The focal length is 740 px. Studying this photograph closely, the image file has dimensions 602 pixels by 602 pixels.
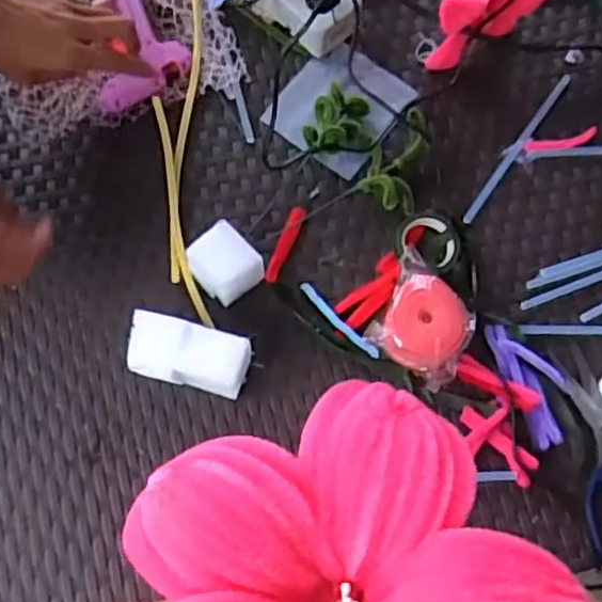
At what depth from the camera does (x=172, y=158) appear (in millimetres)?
710

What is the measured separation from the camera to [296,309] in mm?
668

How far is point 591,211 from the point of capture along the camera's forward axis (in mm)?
722

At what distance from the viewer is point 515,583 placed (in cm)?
15.7

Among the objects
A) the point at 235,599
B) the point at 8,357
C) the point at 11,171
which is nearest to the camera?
the point at 235,599

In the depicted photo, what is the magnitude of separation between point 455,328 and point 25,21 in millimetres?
435

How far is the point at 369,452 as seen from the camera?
0.559 feet

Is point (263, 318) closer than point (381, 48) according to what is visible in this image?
Yes

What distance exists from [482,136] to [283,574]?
0.648 metres

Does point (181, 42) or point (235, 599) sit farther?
point (181, 42)

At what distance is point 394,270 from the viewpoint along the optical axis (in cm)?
67.2

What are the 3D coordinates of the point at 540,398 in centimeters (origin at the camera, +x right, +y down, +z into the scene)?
(20.4, 8.4, 63.2)

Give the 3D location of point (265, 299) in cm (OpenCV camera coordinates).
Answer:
(-3.3, 0.0, 67.0)

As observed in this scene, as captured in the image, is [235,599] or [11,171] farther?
[11,171]

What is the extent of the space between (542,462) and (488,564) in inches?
20.17

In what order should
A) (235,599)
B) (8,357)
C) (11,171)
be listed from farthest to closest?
1. (11,171)
2. (8,357)
3. (235,599)

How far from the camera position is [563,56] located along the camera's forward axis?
0.772 m

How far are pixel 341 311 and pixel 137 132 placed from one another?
0.264 m

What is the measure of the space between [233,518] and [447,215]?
0.565 m

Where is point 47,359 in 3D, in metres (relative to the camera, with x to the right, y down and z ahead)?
(-0.227, 0.053, 0.651)

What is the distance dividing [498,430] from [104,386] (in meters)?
0.345

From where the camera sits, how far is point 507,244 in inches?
27.65

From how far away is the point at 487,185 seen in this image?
2.352 feet
